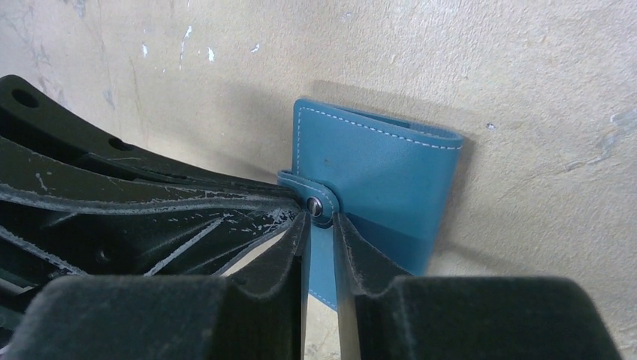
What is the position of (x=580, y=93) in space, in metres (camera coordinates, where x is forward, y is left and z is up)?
(0.098, -0.078, 0.028)

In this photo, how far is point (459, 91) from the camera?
0.12 metres

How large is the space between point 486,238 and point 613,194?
0.141 feet

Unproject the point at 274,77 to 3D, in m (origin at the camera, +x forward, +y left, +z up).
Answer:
(0.165, 0.025, 0.055)

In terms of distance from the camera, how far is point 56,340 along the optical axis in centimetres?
3.0

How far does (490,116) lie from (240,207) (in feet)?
0.33

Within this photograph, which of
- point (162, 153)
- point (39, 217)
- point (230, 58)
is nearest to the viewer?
point (39, 217)

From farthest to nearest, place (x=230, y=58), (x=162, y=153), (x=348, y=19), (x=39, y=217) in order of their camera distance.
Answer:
1. (x=162, y=153)
2. (x=230, y=58)
3. (x=348, y=19)
4. (x=39, y=217)

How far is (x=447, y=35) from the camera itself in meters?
0.11

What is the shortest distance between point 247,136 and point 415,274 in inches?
4.70

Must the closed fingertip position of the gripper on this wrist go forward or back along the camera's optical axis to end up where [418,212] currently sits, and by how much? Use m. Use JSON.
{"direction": "back", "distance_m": 0.023}

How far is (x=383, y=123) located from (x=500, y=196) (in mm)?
52

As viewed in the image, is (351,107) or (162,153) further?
(162,153)

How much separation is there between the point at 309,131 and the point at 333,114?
1.6 centimetres

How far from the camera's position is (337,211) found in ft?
0.48

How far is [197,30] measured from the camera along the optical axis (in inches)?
7.29

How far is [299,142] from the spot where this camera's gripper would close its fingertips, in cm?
3.7

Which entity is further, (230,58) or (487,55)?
(230,58)

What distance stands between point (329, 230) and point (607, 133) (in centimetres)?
10.8

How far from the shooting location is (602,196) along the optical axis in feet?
0.34

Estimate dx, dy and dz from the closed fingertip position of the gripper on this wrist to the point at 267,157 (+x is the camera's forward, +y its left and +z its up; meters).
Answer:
(0.039, 0.032, 0.032)

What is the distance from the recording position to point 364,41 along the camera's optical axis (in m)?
0.13

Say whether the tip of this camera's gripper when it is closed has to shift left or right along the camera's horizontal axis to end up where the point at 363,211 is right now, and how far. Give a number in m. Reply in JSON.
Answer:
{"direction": "right", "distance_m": 0.019}

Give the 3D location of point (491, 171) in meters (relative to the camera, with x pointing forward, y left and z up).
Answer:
(0.121, -0.062, 0.005)

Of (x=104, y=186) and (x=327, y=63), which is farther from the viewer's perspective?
(x=327, y=63)

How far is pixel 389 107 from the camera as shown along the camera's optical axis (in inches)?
5.32

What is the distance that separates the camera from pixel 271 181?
0.635 ft
